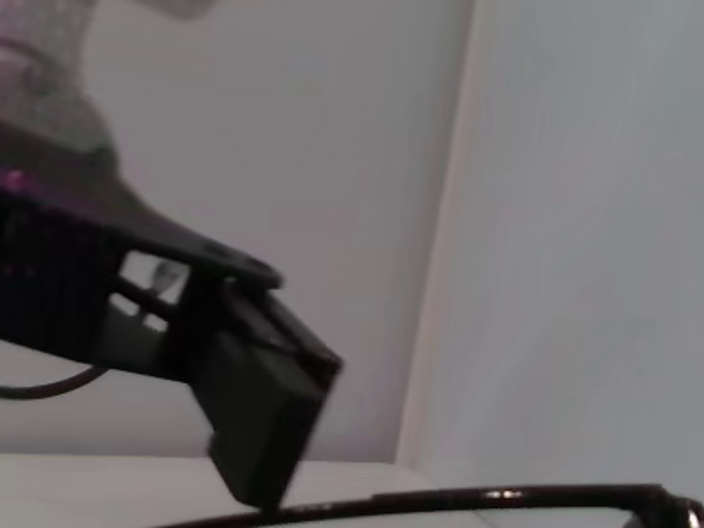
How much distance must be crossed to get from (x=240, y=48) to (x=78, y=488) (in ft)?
1.026

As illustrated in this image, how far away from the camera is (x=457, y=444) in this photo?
2.495ft

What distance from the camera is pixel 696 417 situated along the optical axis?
555 millimetres

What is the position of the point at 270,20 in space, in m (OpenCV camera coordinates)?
(-0.056, -0.167, 0.738)

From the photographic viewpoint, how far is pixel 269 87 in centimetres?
74.8

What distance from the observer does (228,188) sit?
0.753 meters

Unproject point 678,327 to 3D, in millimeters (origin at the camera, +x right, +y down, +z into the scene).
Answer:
(174, 34, 574)

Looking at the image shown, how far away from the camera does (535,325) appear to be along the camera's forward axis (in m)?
0.693

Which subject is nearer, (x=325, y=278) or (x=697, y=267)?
(x=697, y=267)

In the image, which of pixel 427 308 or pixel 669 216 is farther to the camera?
pixel 427 308

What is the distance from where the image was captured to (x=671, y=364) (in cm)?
57.6

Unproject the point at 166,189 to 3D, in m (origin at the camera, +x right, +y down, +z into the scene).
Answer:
(-0.128, -0.051, 0.737)

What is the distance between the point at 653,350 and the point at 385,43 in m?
0.310

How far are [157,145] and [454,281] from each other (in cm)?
23.4

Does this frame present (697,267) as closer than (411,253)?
Yes

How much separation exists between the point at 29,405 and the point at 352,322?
9.50 inches

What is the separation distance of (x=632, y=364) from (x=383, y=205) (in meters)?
0.258

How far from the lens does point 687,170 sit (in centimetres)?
58.2

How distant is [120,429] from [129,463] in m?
0.030

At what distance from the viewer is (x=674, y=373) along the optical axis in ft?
1.879

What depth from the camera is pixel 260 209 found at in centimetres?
76.5
